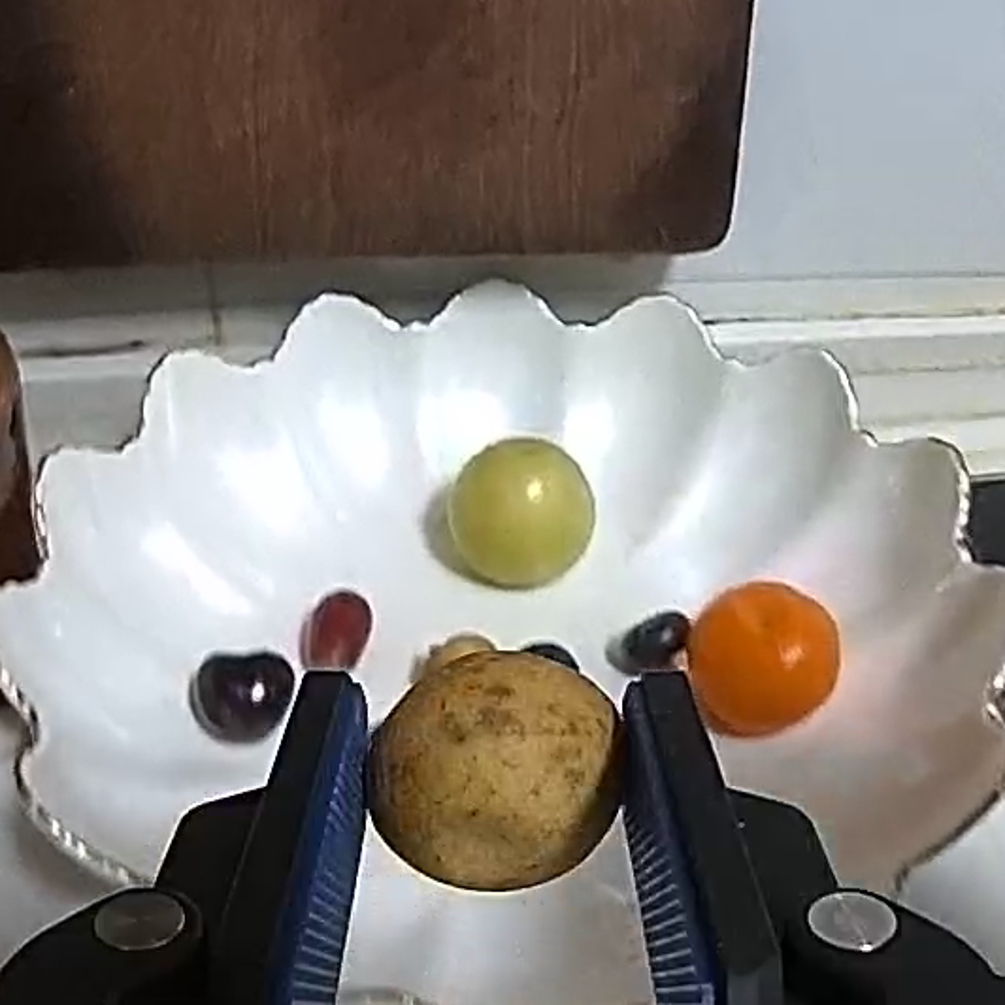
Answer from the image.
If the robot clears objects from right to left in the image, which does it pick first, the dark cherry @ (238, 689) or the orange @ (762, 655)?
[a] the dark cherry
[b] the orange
[b]
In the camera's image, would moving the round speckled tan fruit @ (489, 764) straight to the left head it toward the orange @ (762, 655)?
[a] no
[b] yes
[a]
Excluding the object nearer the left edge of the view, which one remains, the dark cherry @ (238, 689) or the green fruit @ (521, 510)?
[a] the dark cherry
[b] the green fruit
[b]
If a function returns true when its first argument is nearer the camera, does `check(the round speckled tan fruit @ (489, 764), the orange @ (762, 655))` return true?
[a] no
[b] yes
[b]
